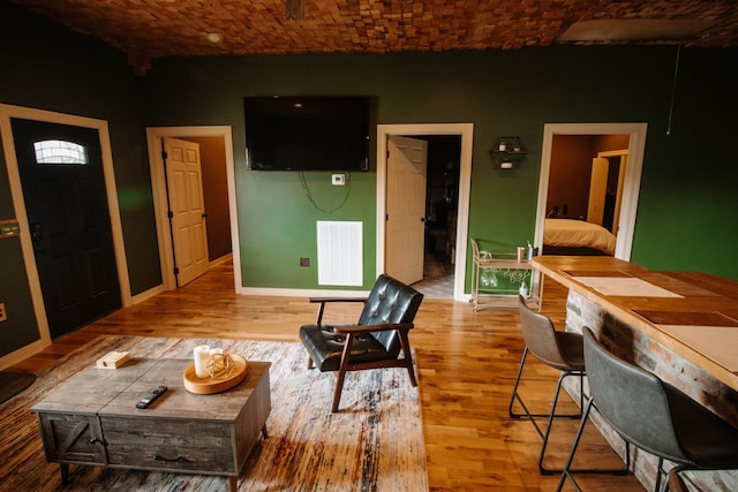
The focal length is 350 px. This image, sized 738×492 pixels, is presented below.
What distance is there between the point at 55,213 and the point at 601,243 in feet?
23.9

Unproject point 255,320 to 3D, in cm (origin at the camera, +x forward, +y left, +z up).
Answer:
(375, 123, -81)

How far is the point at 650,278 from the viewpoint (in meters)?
2.00

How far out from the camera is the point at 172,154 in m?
4.70

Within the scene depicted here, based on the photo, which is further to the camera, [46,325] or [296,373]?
[46,325]

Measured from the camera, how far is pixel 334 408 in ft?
7.38

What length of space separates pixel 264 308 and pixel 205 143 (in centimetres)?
338

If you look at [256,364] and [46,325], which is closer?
[256,364]

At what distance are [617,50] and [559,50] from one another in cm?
61

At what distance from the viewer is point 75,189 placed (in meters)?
3.48

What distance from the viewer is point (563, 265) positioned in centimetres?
221

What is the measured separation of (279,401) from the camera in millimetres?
2375

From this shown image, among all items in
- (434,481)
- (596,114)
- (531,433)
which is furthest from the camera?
(596,114)

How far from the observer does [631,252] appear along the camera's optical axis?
4070mm

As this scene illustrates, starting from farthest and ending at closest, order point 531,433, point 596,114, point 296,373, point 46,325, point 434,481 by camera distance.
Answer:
point 596,114, point 46,325, point 296,373, point 531,433, point 434,481

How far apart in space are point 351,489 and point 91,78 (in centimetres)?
456

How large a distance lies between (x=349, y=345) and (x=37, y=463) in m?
1.78

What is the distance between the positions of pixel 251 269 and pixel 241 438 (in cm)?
312

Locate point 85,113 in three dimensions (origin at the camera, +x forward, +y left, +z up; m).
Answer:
(3.60, 2.94, 1.38)

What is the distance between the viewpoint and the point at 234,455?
1.60 metres

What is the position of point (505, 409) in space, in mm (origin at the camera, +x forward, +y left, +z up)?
(2314, -913, -1094)

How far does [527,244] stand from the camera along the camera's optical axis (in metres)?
4.17

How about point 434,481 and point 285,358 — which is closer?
point 434,481
